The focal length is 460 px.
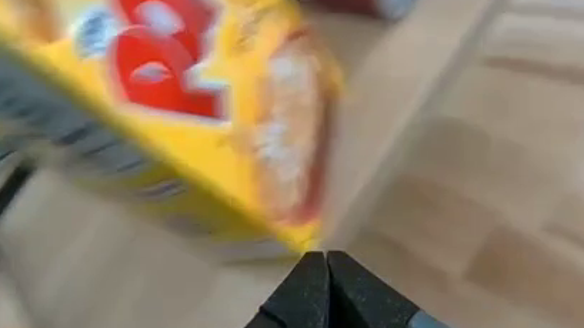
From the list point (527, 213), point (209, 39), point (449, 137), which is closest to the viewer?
point (209, 39)

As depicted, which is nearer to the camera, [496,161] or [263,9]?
[263,9]

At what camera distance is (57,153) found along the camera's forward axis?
4.00 inches

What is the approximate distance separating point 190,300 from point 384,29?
12.1 centimetres

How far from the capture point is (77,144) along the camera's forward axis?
0.10m

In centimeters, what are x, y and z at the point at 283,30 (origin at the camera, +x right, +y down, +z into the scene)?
(-0.3, -4.0, 14.1)

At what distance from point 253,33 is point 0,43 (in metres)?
0.07

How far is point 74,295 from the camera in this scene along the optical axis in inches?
7.72

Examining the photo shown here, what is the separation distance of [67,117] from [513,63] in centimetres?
29.7

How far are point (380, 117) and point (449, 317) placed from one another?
154mm

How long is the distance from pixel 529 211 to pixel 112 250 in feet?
0.72

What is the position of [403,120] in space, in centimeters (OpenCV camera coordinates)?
(3.6, -1.4, 15.0)

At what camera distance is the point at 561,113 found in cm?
27.8

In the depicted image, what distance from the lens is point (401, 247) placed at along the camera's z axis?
0.29 m

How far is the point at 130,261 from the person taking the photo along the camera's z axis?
0.19 metres

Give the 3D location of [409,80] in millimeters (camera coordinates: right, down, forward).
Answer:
(39, -28, 157)

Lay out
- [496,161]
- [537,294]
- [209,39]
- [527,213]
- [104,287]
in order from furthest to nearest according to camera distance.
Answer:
[496,161] > [527,213] > [537,294] > [104,287] > [209,39]

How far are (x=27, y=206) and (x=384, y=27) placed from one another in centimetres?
21.3

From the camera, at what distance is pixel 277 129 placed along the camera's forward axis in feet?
0.44

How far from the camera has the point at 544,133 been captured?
278mm

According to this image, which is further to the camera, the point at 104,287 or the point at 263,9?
the point at 104,287

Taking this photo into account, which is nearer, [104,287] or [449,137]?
[104,287]

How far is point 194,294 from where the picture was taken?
0.16 meters
